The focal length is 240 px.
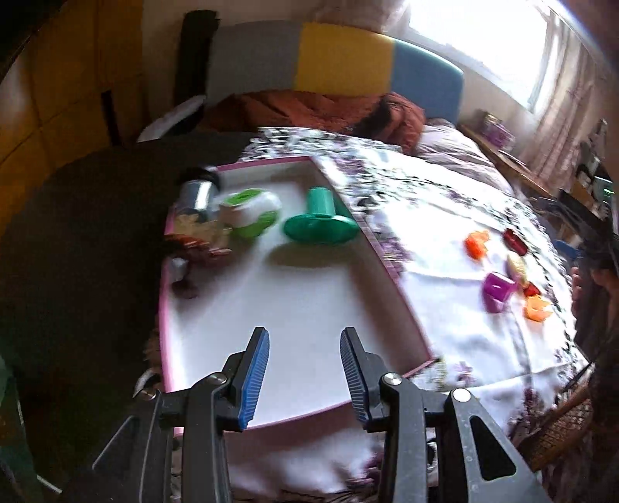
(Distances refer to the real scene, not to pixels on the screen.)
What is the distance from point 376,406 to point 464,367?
0.17m

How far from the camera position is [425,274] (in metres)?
0.24

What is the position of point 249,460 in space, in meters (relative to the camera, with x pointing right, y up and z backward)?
(-0.038, -0.131, -0.123)

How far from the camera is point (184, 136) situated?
40.9 centimetres

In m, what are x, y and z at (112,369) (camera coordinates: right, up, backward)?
(-0.166, -0.086, -0.142)

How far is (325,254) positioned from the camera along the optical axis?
0.24m

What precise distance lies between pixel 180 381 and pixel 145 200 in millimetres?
260

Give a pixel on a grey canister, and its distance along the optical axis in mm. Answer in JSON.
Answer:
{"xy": [198, 194], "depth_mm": 219}

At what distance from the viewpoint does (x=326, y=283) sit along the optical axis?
0.22 m

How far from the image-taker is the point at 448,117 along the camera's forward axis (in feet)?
2.48

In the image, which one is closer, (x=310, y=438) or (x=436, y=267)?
(x=310, y=438)

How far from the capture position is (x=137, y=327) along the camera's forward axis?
0.17 m

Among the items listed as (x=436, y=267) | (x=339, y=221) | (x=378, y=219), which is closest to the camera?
(x=339, y=221)

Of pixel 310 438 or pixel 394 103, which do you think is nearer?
pixel 310 438

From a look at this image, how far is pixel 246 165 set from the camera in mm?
289

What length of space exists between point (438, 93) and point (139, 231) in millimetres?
1145

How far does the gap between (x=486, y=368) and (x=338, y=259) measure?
19.8 cm

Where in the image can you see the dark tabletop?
(86, 240)

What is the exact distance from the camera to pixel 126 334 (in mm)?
164
